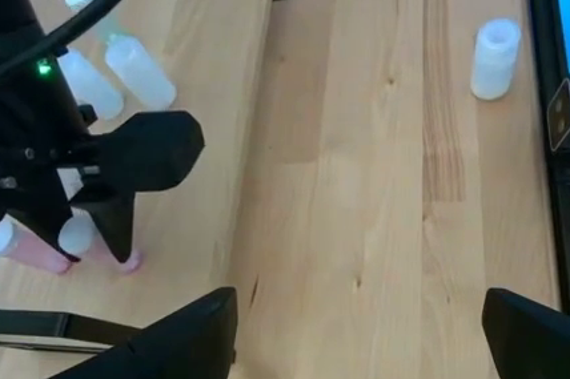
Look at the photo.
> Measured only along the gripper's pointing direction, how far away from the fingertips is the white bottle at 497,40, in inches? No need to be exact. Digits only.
10
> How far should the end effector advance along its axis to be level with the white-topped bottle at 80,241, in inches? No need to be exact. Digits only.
7
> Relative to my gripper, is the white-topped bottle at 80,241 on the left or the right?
left
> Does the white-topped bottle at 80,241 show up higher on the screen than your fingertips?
yes
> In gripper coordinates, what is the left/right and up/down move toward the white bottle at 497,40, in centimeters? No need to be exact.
right: 13, up: 9
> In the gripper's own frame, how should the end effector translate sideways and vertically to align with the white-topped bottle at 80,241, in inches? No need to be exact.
left: 7, down: 2
